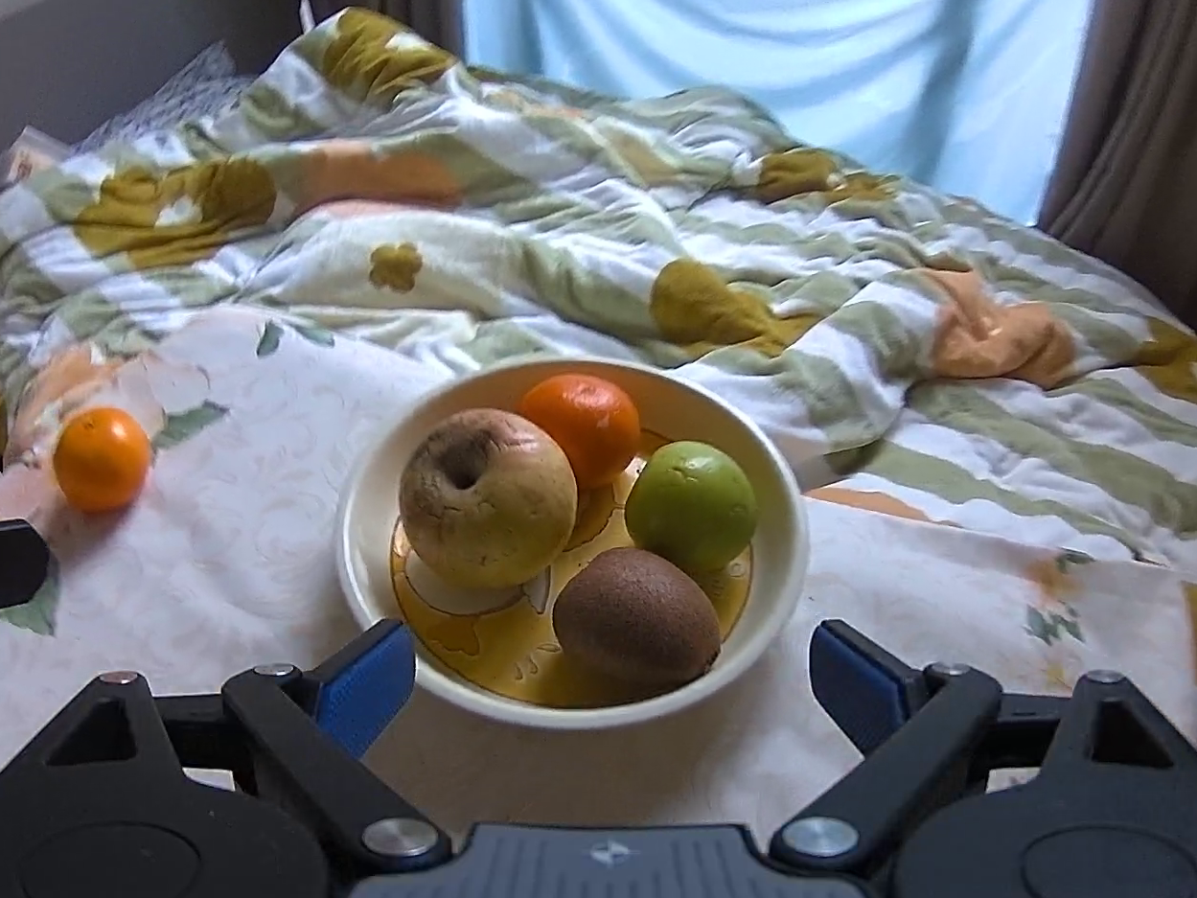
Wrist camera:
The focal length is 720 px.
If you swept your eyes up from the bottom edge of the picture, which of the orange at (x=594, y=423) or the brown kiwi would you come to first? -> The brown kiwi
Suppose the image is rotated 180 degrees. Which of the brown kiwi or the orange at (x=594, y=423) would end up nearer the top edge? -> The brown kiwi
